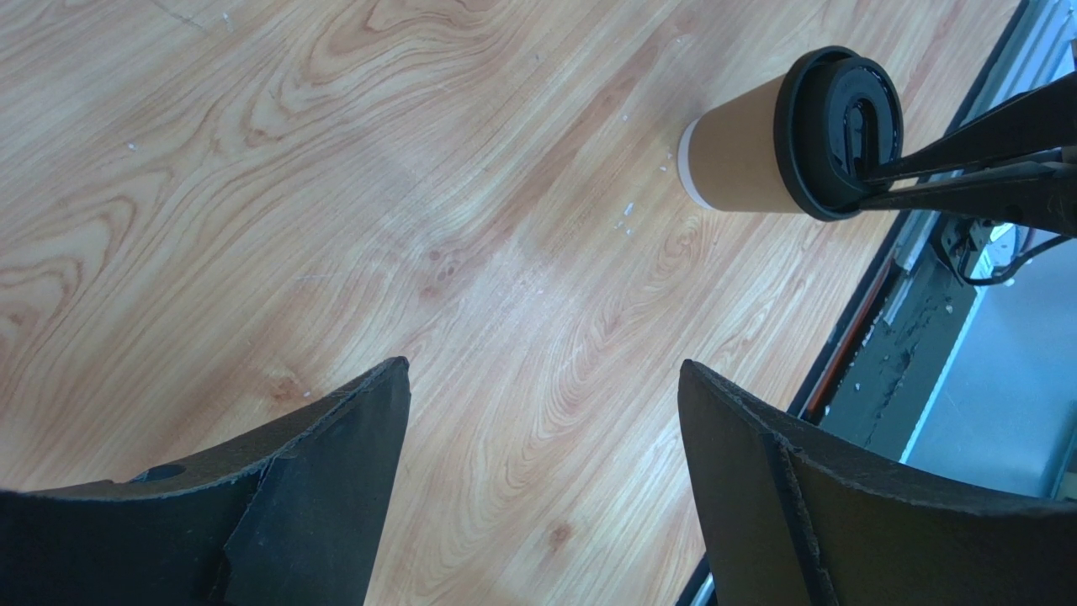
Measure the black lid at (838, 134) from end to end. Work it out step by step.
Real size ≈ 8.7 cm
Edge pixels: (838, 46), (838, 219)
Apparent size = 219 − 46 = 173 px
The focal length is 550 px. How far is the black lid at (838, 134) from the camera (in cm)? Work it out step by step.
Depth = focal length × real size ÷ apparent size = 550 × 8.7 ÷ 173 = 27.7 cm
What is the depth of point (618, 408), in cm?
33.7
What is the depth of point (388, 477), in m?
0.13
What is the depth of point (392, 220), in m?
0.26
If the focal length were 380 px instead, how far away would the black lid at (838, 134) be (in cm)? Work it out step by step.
Depth = focal length × real size ÷ apparent size = 380 × 8.7 ÷ 173 = 19.1 cm
